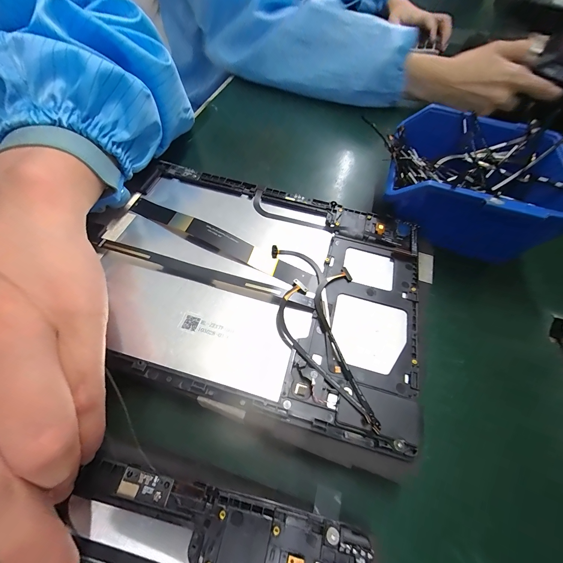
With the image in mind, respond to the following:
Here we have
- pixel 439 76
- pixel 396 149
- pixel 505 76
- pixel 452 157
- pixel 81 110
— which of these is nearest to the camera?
pixel 81 110

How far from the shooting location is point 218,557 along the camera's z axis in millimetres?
99

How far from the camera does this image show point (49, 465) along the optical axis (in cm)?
7.7

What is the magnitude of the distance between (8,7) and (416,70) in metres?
0.365

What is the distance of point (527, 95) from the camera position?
1.036ft

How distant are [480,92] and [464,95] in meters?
0.021

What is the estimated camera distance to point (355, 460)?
0.397 ft

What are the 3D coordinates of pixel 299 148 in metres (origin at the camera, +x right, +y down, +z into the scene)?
(0.026, -0.192, 0.388)

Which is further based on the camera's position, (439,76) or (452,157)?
(439,76)

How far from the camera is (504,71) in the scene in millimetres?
285

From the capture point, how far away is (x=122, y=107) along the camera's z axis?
0.165 m

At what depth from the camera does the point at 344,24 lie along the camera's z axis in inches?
11.30

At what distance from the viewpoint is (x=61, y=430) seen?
0.080 m

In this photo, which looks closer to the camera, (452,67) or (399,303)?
(399,303)

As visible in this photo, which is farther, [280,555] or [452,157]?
[452,157]

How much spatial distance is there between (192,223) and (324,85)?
0.882ft

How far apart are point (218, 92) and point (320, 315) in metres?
0.401

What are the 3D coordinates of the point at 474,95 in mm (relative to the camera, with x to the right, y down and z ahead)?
(220, -212, 306)

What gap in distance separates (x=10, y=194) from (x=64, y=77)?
81mm

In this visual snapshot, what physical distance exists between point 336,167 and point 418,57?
14.5 centimetres

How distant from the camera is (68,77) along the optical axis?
14.8cm

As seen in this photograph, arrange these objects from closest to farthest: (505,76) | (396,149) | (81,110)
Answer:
(81,110) < (396,149) < (505,76)

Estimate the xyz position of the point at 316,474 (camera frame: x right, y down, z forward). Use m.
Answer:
(0.018, 0.101, 0.140)
